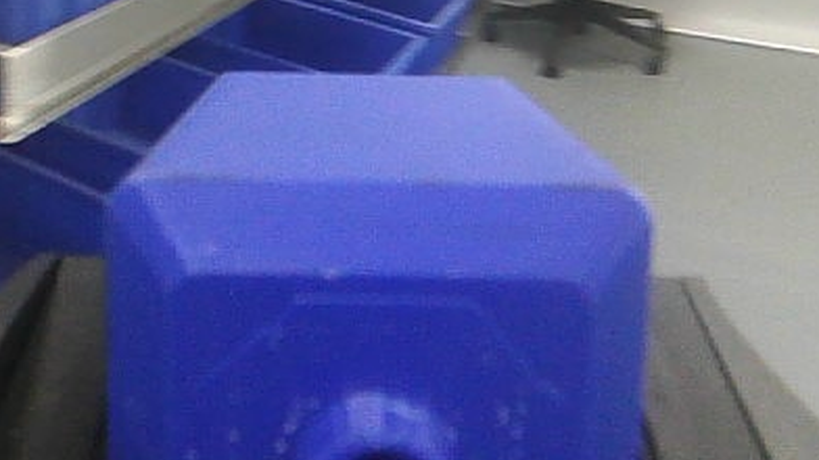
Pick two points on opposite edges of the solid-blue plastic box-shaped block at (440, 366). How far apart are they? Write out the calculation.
True span ≈ 4.4 cm
Edge pixels: (107, 366), (644, 366)
Apparent span = 644 - 107 = 537 px
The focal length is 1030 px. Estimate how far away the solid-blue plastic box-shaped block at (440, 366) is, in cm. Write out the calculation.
Distance = focal length × true span / apparent span = 1030 × 4.4 / 537 = 8.4 cm
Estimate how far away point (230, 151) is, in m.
0.09
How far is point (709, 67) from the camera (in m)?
3.67
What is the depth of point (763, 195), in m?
2.81
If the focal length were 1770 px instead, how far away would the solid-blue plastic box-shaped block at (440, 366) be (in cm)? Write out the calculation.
Distance = focal length × true span / apparent span = 1770 × 4.4 / 537 = 14.5 cm
